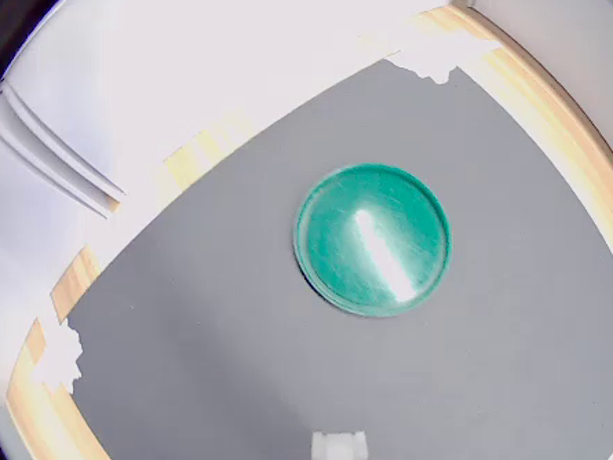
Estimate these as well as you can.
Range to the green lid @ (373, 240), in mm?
Roughly 215 mm.
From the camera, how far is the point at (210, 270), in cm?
Roughly 21.9 cm.
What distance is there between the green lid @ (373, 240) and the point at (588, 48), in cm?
Roughly 25.8 cm.
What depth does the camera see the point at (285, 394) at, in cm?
Roughly 19.7 cm.
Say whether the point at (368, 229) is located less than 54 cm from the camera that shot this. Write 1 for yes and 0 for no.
1
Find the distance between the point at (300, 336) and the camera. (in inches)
Roughly 8.1 in.
